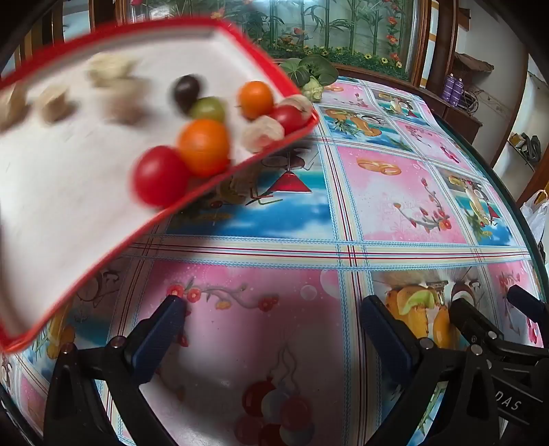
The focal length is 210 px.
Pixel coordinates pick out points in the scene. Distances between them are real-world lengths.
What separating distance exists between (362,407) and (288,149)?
220 millimetres

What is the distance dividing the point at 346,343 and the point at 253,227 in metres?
0.094

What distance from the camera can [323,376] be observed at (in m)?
0.087

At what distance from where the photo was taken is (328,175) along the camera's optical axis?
0.177 metres

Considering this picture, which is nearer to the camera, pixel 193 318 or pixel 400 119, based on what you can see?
pixel 193 318

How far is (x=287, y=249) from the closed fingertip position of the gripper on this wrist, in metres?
0.029

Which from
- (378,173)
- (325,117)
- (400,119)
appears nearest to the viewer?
(378,173)

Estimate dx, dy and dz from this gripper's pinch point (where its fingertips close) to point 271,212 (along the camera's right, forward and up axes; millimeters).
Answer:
(1, 21, 52)

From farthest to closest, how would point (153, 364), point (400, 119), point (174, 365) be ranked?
point (400, 119)
point (174, 365)
point (153, 364)

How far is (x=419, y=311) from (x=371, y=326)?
46 mm

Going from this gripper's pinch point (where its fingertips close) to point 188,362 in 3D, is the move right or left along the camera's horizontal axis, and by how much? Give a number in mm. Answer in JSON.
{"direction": "left", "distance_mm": 43}

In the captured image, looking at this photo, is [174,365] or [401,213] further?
[401,213]

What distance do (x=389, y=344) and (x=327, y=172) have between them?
0.151 metres

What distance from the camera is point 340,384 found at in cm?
8.4

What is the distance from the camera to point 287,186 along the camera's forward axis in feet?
0.553

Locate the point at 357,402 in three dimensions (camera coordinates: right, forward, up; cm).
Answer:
(4.4, 7.6, -8.5)

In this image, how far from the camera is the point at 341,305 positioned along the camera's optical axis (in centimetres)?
11.0

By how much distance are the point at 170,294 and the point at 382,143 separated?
277 mm

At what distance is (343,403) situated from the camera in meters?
0.077

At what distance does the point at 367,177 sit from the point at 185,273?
6.79 inches

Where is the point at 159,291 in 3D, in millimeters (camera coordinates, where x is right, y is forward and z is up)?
(-69, 114, -34)

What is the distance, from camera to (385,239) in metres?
0.137

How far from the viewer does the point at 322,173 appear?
17.9 centimetres

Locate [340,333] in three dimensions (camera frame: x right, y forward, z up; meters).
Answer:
(0.037, 0.101, -0.052)

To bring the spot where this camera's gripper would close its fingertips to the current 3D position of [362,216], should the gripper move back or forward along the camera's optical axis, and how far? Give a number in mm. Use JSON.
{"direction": "forward", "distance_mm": 19}

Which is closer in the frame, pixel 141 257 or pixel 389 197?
pixel 141 257

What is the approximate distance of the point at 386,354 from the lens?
7.1 cm
